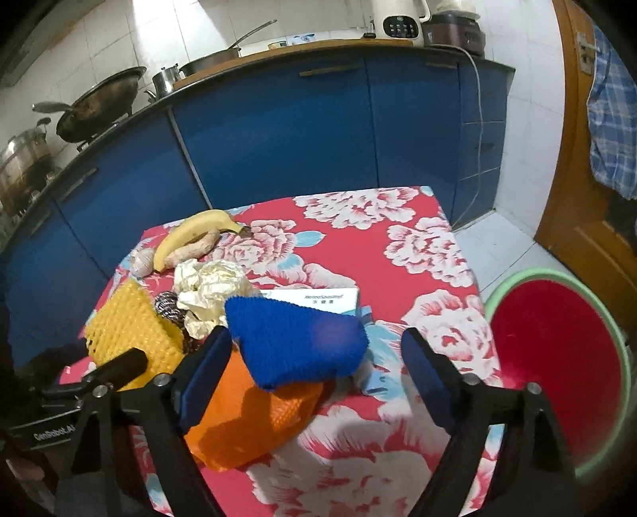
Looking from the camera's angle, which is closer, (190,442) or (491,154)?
(190,442)

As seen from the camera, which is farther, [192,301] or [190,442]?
[192,301]

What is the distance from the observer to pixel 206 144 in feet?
1.473

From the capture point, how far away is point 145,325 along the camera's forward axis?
0.135 metres

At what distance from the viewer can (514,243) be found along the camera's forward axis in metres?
0.875

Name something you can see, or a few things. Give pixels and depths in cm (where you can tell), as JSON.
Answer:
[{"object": "dark metal scourer", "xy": [169, 308], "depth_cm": 20.7}, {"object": "white box", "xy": [319, 302]}]

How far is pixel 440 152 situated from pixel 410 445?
843 millimetres

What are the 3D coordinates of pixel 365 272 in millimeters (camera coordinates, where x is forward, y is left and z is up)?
(241, -49, -9)

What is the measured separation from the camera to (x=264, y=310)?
0.135m

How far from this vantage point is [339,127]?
538 mm

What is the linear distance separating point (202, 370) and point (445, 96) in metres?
0.873

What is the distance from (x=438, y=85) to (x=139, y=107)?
3.484 feet

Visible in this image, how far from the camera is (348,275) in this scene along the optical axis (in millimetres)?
242

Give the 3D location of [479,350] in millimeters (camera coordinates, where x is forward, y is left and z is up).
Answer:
(155, -131, -69)

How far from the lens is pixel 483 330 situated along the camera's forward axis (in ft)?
0.543

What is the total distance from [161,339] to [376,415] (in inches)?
6.10

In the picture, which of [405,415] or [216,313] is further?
[216,313]

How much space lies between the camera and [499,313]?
0.692 feet
